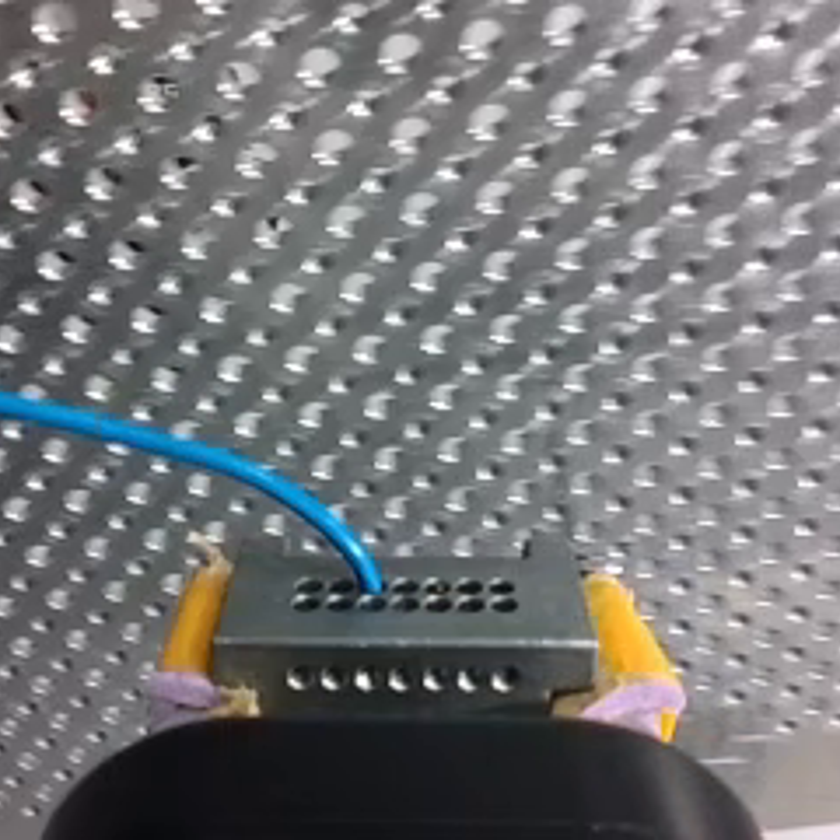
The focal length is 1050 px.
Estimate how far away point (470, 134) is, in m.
0.264
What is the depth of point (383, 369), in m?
0.304
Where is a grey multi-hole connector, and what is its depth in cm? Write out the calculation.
Pixel: (474, 638)
Edge pixels: (218, 631), (589, 627)
Apparent span = √((589 − 218)² + (631 − 627)²) = 371 px
True span ≈ 4.2 cm
Distance from the camera = focal length × true span / apparent span = 1050 × 4.2 / 371 = 11.9 cm
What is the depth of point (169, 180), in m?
0.271
